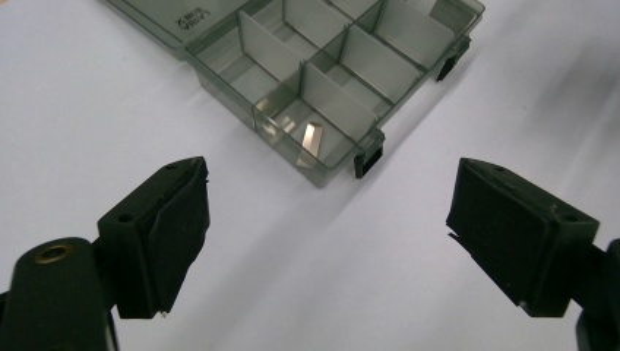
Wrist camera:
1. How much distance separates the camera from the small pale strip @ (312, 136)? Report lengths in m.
0.236
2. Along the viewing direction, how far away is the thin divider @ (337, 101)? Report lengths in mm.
219
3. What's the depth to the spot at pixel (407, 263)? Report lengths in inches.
8.4
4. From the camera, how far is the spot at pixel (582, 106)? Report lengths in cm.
27.9
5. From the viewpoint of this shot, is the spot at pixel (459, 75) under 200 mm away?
no
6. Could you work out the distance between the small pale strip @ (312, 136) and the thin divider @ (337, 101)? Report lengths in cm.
3.3
